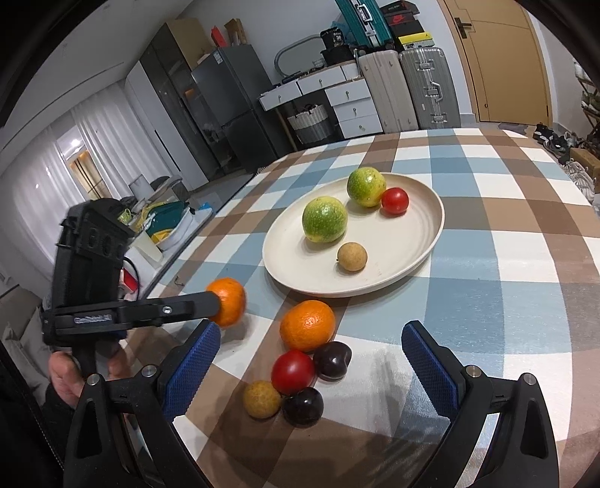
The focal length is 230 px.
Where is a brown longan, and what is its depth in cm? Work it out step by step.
Position in the image: (351, 256)
Opposite edges: (352, 242), (352, 274)
Size in the image = 274 - 242 = 32 px
Physical size: about 2.9 cm
Distance from the camera = focal length * physical size / size in the image = 230 * 2.9 / 32 = 20.8 cm
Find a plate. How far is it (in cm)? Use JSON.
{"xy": [431, 210], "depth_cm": 21.5}
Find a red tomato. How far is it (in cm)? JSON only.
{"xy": [395, 201], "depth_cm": 23.3}
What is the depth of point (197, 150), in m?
2.679
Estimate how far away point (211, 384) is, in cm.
17.9
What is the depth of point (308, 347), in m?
0.158
